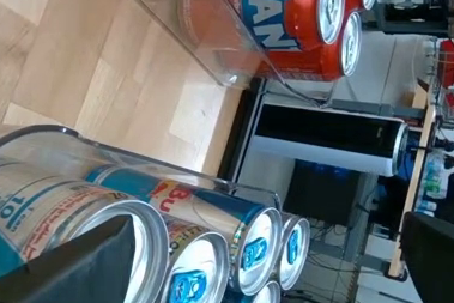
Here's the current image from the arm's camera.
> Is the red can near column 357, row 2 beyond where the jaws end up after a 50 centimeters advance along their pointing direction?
No
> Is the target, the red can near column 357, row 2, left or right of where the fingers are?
In the photo, the red can near column 357, row 2 is found to the right of the gripper.
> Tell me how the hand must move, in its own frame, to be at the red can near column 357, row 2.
The hand-frame displacement from the fingertips to the red can near column 357, row 2 is 10.1 centimeters right, 7.3 centimeters up and 27.0 centimeters forward.
